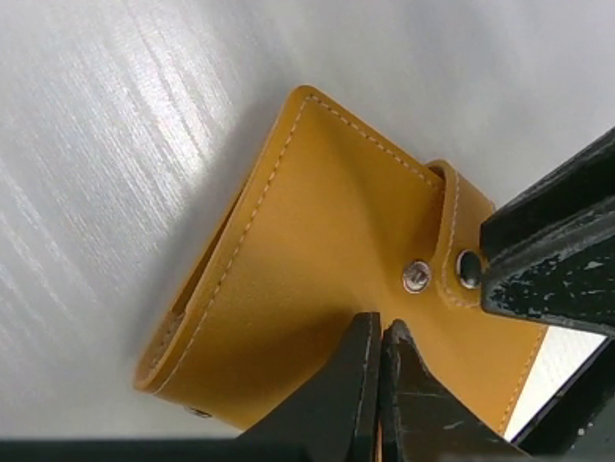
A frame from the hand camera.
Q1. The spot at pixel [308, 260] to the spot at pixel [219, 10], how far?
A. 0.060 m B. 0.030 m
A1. A. 0.060 m

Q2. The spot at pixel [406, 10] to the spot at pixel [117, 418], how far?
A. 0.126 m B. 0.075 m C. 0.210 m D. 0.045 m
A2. A. 0.126 m

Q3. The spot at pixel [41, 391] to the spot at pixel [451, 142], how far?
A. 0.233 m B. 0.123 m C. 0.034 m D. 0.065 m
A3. B. 0.123 m

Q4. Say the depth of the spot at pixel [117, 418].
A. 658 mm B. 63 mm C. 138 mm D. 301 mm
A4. C. 138 mm

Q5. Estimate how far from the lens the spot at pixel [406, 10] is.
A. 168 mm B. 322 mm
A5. A. 168 mm

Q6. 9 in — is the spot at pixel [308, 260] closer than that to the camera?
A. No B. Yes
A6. B. Yes

